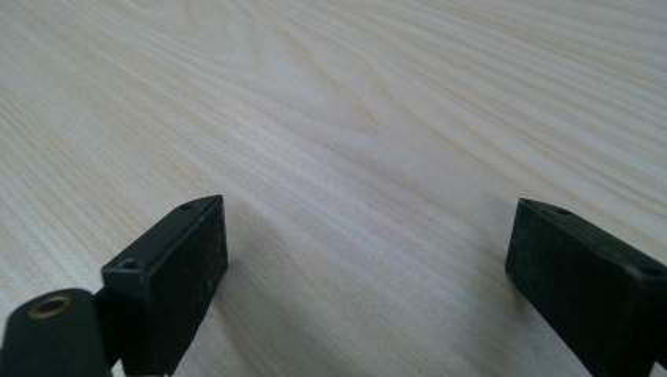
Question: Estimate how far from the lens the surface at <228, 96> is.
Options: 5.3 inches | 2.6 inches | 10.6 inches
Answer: 5.3 inches

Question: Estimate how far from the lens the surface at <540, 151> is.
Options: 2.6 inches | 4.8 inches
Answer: 4.8 inches

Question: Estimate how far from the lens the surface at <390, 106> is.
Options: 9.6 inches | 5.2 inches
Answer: 5.2 inches

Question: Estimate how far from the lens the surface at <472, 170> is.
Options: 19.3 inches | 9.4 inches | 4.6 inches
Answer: 4.6 inches

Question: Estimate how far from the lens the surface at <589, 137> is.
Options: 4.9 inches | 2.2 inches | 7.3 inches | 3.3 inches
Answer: 4.9 inches

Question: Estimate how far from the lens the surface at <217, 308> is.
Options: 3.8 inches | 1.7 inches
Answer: 3.8 inches

